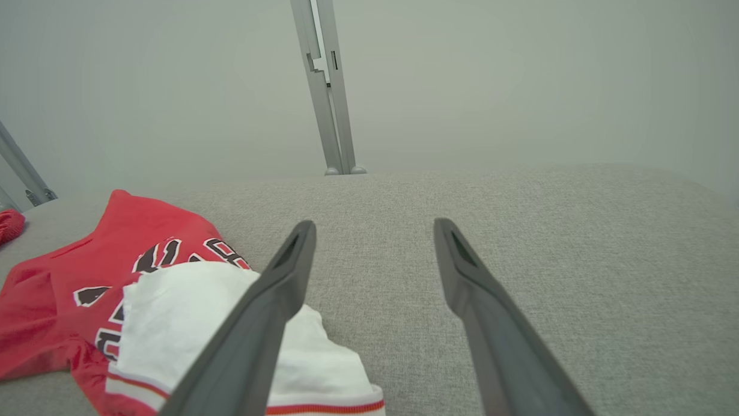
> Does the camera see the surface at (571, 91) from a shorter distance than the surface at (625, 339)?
No.
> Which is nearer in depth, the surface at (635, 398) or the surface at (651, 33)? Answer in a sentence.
In the comparison between the surface at (635, 398) and the surface at (651, 33), the closer to the camera is the surface at (635, 398).
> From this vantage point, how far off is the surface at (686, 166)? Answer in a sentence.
The surface at (686, 166) has a depth from the camera of 24.5 inches.
